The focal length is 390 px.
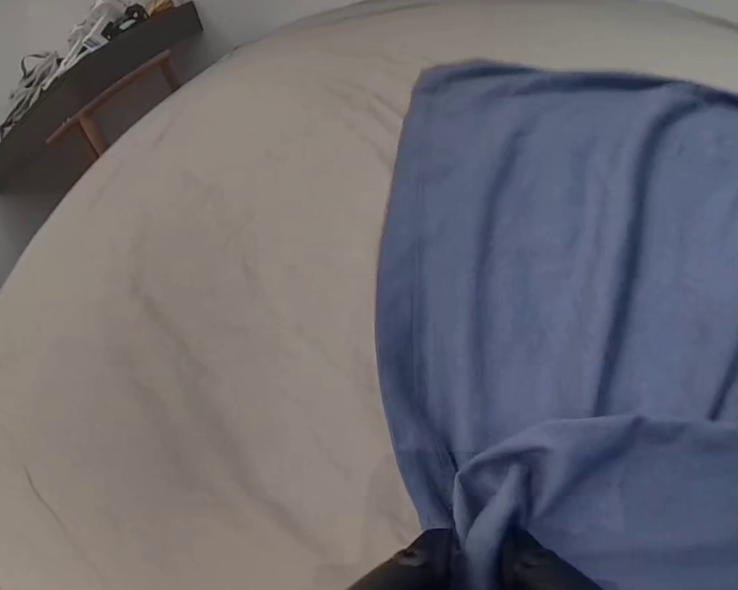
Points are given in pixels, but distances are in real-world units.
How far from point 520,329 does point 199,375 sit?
0.156m

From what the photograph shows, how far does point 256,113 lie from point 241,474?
16.46 inches

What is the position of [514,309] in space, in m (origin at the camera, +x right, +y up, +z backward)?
(0.060, -0.005, -0.153)

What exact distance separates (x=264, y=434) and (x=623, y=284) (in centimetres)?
16.9

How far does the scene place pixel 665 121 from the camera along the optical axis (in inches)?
9.12

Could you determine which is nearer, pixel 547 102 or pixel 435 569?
pixel 435 569

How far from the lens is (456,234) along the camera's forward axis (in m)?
0.190

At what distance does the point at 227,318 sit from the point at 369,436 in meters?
0.110

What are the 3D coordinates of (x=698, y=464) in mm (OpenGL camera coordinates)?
(116, -58, -92)

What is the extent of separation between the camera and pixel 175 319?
22.2cm

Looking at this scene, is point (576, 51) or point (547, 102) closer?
point (547, 102)

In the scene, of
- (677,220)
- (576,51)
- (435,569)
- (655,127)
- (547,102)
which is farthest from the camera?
(576,51)

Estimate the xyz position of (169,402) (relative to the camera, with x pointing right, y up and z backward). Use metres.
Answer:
(-0.107, -0.049, -0.184)

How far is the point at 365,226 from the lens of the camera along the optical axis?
0.715 ft

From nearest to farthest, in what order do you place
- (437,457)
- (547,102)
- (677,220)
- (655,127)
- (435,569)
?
1. (435,569)
2. (437,457)
3. (677,220)
4. (655,127)
5. (547,102)

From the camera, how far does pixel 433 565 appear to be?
75 mm

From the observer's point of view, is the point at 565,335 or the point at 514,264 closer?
the point at 565,335

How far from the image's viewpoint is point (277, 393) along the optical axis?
165mm

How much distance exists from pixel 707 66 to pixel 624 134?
35.0 centimetres

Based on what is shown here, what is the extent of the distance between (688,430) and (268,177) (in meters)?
0.310

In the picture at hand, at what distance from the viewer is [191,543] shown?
0.437 feet

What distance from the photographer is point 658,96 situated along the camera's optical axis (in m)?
0.262

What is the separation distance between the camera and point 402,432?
0.132 meters
